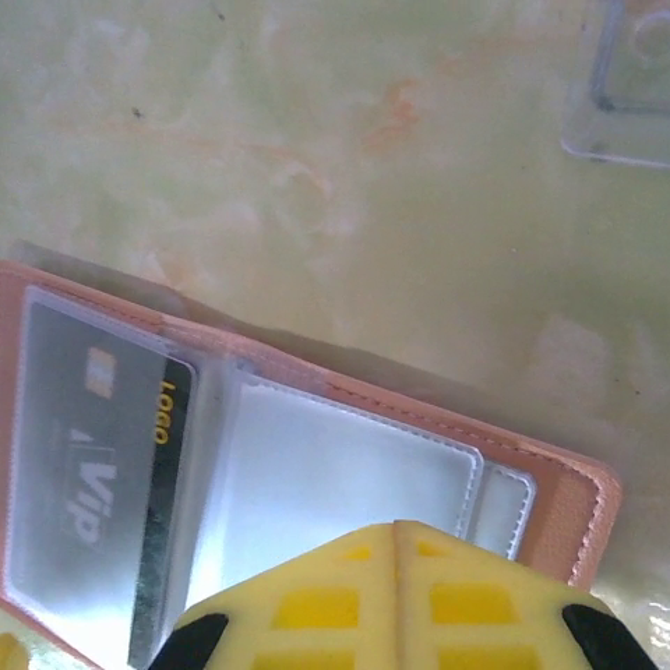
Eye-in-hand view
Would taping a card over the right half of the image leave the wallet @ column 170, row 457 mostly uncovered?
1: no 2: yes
2
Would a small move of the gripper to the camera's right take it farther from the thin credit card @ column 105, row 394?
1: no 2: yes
2
